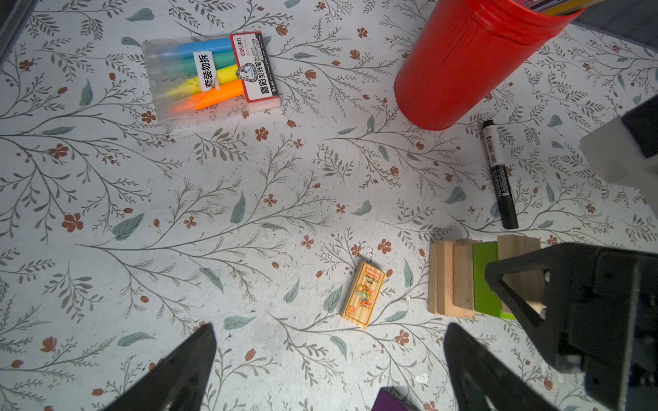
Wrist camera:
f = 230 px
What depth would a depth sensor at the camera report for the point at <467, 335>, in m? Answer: 0.084 m
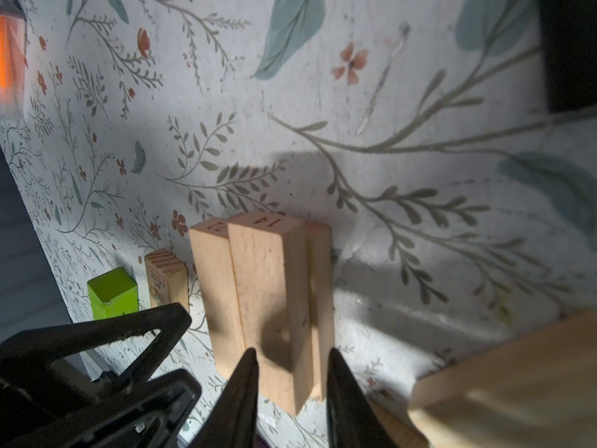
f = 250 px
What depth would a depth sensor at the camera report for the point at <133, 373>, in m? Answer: 0.136 m
